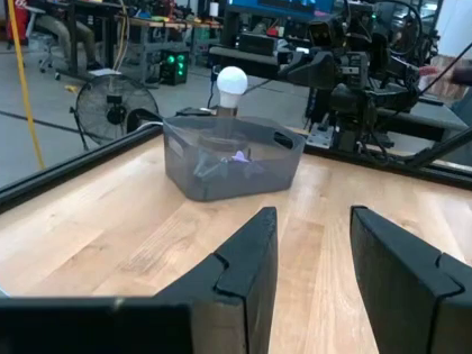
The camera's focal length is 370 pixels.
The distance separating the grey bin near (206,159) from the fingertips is 37.1 cm.
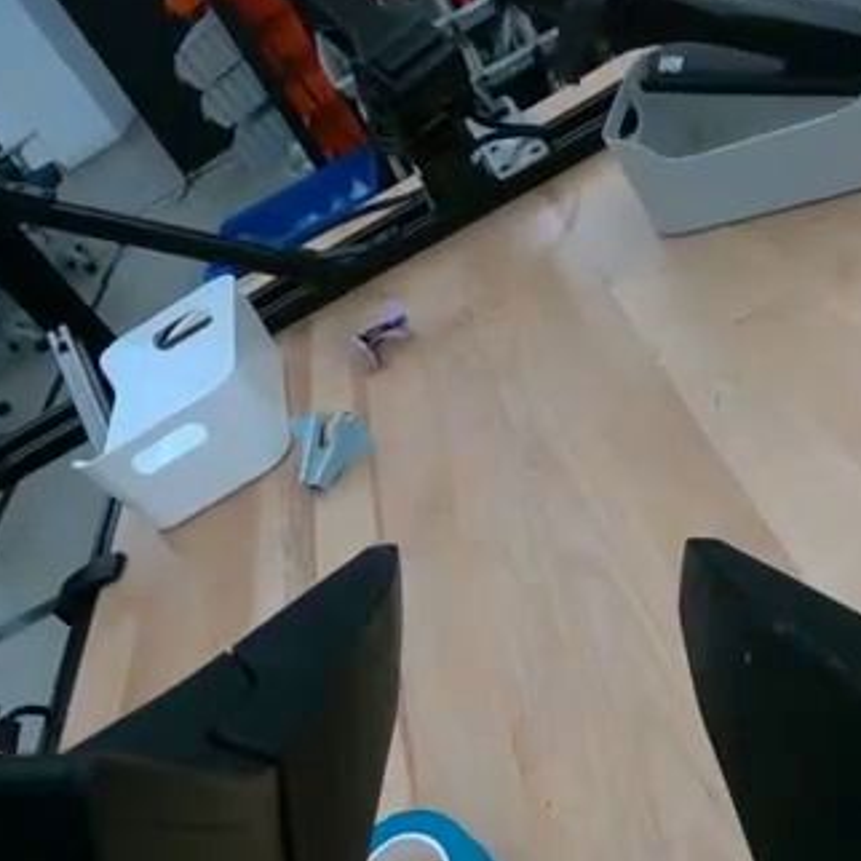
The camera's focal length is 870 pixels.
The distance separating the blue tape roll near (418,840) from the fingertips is 26.4 cm.
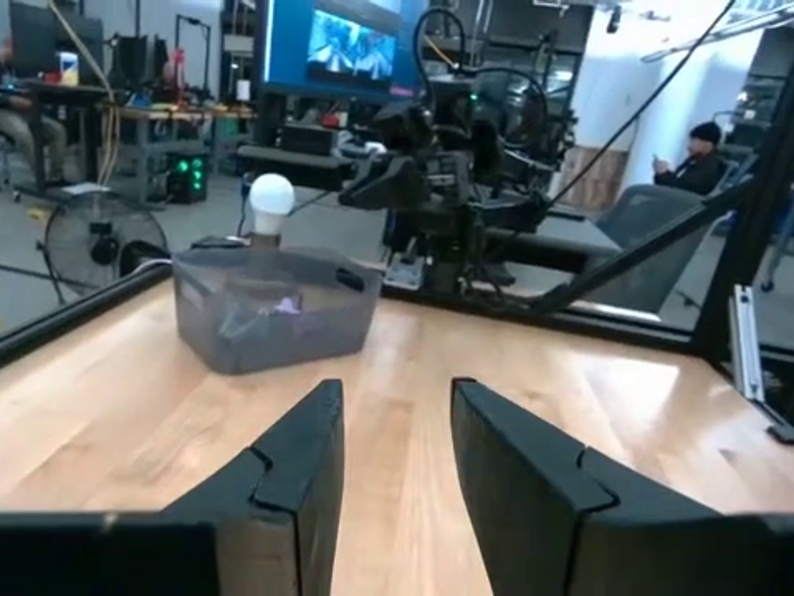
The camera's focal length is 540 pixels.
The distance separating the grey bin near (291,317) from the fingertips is 39.6 cm.
